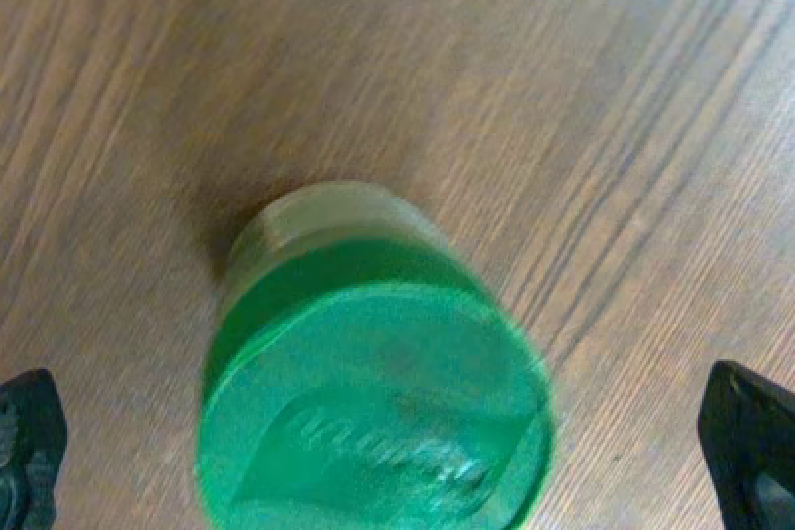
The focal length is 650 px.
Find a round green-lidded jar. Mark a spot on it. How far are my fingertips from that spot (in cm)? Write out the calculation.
Where the fingertips would meet: pixel (379, 402), depth ≈ 9.5 cm
Round green-lidded jar: pixel (377, 419), depth ≈ 11.2 cm
Ahead = object depth - fingertip depth = 11.2 - 9.5 = 1.7 cm
Right of the fingertips ≈ 0.0 cm
Down from the fingertips ≈ 0.9 cm
Distance = sqrt(ahead^2 + right^2 + down^2) = sqrt(1.7^2 + 0.0^2 + 0.9^2) = 1.9 cm
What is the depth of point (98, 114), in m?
0.175
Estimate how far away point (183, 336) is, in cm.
19.1
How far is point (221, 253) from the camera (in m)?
0.188
